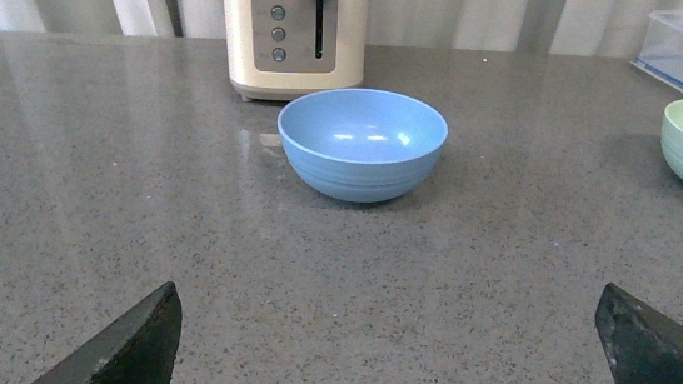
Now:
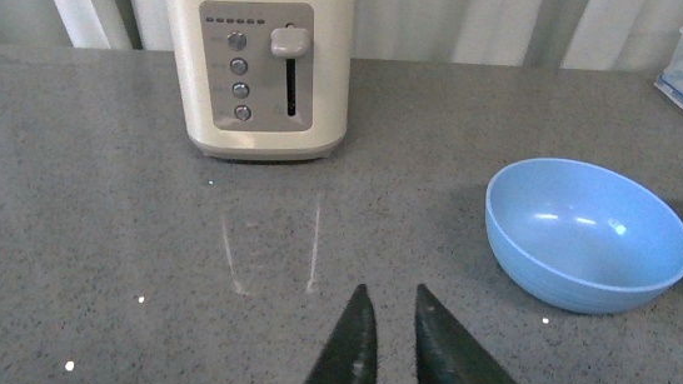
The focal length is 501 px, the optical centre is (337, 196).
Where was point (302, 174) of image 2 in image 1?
hidden
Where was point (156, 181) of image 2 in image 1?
[203, 118]
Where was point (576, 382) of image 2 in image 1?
[555, 234]
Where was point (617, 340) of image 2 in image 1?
[590, 213]
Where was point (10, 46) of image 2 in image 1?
[69, 32]
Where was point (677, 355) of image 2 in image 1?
[639, 223]
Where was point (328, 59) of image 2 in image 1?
[350, 9]
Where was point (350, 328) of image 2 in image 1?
on the gripper
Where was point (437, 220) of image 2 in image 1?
hidden
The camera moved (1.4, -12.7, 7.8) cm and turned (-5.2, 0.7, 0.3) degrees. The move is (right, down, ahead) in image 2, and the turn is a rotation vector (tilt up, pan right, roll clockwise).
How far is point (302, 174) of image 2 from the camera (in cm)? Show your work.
Match in image 1: hidden, so can't triangulate
Estimated depth ≈ 50.4 cm
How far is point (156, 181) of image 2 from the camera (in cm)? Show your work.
Match in image 1: (203, 118)
Lens distortion: small
With the camera's turn undone = (203, 118) rotated by (5.2, -0.7, -0.3) degrees = (193, 71)
Shift in y = 71 - 181 = -110 px
Pixels from centre = 71 - 196 = -125 px
Depth = (focal length × move down - pixels from centre × move ahead) / shift = (501 × (-12.7) - (-125) × 7.8) / (-110) = (-6362.7 - (-975)) / (-110) = -5387.7 / (-110) = 49.0 cm
